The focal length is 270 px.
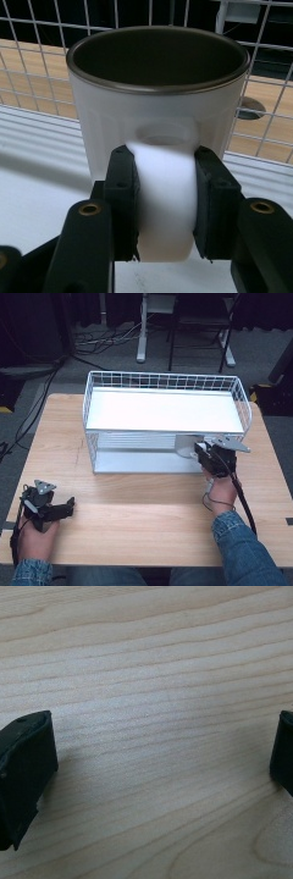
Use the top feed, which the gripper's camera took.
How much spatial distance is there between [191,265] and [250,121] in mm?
188

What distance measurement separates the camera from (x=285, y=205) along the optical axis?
7.84 inches

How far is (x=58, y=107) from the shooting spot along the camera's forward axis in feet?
1.016

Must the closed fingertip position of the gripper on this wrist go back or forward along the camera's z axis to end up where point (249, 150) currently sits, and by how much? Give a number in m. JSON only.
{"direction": "forward", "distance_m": 0.149}

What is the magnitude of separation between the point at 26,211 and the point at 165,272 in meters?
0.110

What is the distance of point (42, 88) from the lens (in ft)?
1.139

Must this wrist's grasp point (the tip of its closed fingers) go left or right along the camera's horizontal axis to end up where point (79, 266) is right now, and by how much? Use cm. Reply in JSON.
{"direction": "left", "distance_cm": 1.8}

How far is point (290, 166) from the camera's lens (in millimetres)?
227

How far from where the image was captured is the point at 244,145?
267mm

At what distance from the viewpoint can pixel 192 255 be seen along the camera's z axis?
171 mm

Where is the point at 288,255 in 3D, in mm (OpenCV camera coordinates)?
(28, 21, 52)

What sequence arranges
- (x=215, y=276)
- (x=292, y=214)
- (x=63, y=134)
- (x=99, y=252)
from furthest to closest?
(x=63, y=134)
(x=292, y=214)
(x=215, y=276)
(x=99, y=252)

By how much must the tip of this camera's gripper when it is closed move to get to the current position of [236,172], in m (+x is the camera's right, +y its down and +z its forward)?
(0.069, 0.015, 0.110)

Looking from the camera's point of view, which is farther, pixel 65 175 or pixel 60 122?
pixel 60 122

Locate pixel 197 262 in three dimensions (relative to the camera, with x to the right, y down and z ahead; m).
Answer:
(0.032, 0.073, 0.168)

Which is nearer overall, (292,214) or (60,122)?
(292,214)

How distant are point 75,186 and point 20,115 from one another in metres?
0.124

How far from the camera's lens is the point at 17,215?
0.193 m

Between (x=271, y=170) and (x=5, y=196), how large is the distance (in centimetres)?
21.7

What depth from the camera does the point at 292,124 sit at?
295 mm

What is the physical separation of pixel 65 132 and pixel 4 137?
60 mm

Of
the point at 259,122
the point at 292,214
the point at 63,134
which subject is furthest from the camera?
the point at 259,122

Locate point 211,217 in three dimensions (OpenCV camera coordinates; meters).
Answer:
(0.018, 0.020, 0.074)

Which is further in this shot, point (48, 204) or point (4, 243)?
point (48, 204)

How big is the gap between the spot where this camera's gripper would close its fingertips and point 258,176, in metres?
0.139

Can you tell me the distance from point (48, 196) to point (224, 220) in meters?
0.165

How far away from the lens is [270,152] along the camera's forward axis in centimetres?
25.9
